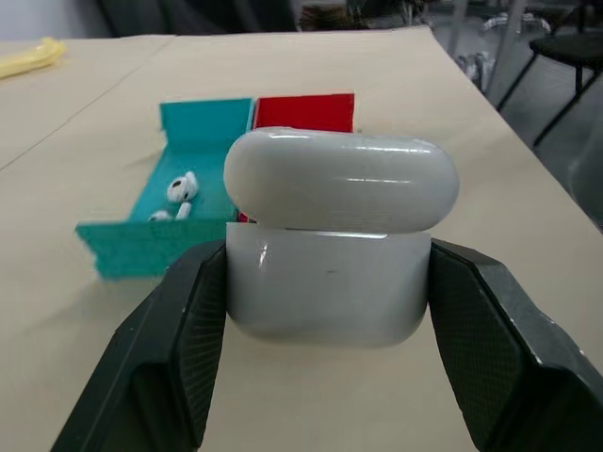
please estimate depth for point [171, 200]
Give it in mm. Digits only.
246
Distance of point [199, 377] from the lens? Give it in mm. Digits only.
68
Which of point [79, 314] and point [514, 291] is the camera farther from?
point [79, 314]
